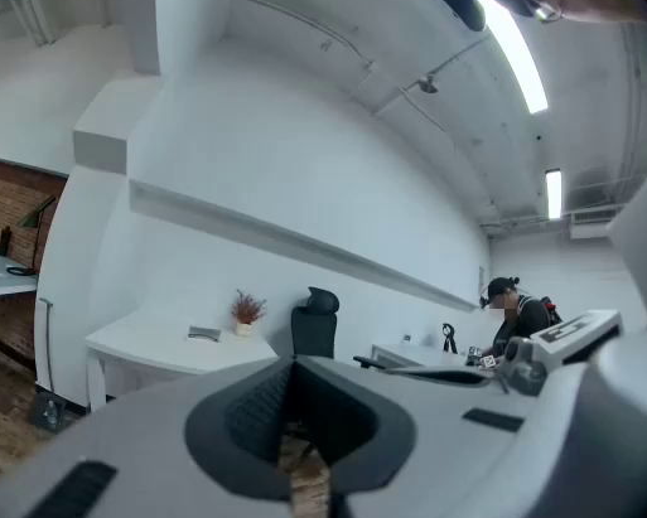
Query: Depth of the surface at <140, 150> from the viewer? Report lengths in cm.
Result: The surface at <140, 150> sits about 68.2 centimeters away.
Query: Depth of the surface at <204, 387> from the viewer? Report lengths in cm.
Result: The surface at <204, 387> sits about 6.0 centimeters away.
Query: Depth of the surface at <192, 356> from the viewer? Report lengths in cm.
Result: The surface at <192, 356> sits about 57.0 centimeters away.
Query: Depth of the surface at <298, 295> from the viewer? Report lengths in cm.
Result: The surface at <298, 295> sits about 137.7 centimeters away.
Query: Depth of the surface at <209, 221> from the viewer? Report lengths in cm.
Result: The surface at <209, 221> sits about 106.3 centimeters away.
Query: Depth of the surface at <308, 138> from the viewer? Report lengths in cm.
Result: The surface at <308, 138> sits about 132.9 centimeters away.
